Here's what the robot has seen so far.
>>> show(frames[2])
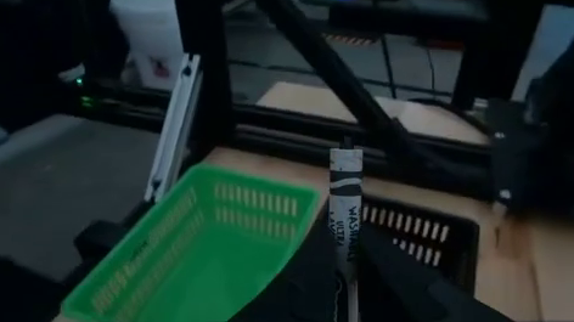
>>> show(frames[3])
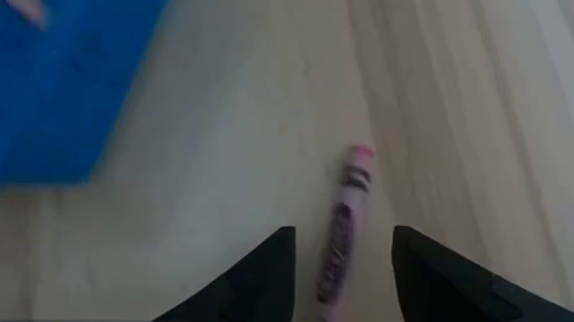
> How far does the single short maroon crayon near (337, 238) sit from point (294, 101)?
It's about 4.8 cm.
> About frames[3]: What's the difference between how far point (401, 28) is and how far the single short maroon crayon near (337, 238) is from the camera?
The gap is 2.3 cm.
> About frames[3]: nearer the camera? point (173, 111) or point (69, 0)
Pretty sure it's point (69, 0).
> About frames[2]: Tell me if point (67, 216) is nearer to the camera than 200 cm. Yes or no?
yes
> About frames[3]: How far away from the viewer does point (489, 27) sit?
Maybe 14.6 cm.
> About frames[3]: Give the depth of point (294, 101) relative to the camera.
Close to 13.6 cm.
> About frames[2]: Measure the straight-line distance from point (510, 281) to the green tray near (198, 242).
I get 25.6 cm.
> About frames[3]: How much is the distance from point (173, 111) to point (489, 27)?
~11.9 cm
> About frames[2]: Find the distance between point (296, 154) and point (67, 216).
I get 109.2 cm.
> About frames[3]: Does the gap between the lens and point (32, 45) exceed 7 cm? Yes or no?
yes
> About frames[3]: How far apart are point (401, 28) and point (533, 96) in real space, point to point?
~5.4 cm
